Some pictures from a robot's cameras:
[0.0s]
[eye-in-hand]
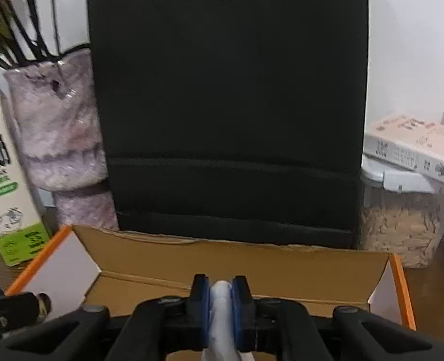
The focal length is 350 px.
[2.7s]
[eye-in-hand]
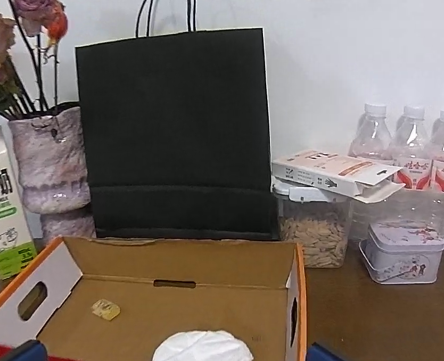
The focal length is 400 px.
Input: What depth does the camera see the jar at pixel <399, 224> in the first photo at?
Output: The jar at pixel <399, 224> in the first photo lies at roughly 0.328 m from the camera.
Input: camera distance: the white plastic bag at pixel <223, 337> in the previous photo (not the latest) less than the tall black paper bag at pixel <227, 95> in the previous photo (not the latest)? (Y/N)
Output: Y
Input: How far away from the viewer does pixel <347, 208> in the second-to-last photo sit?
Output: Pixel <347, 208> in the second-to-last photo sits 0.314 m from the camera.
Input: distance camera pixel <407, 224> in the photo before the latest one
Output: The camera is separated from pixel <407, 224> in the photo before the latest one by 0.327 m.
